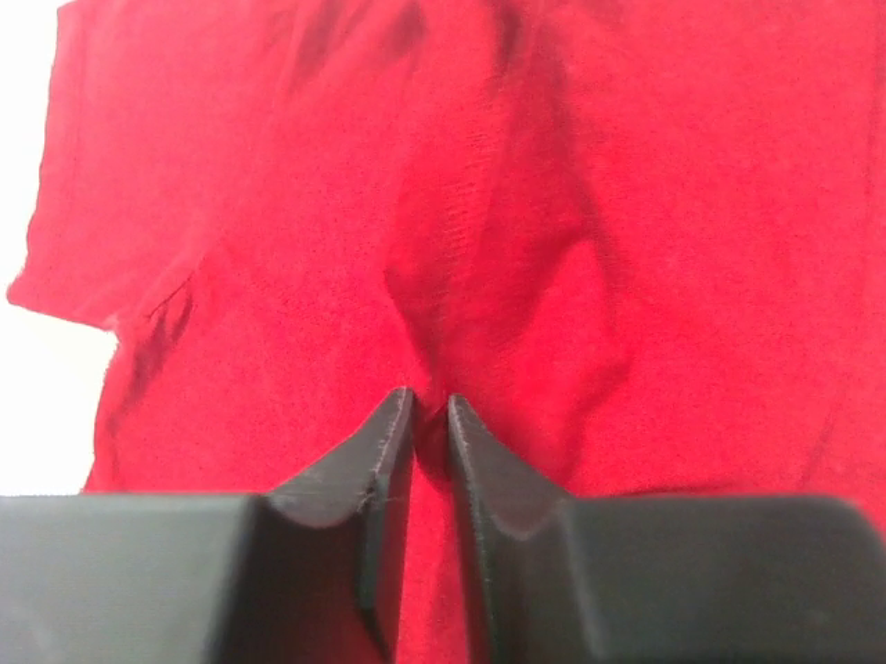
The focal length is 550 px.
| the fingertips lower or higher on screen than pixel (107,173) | Lower |
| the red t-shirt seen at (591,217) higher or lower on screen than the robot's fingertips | Higher |
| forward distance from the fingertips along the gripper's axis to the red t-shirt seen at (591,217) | 6.4 cm |
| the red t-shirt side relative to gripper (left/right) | Right |
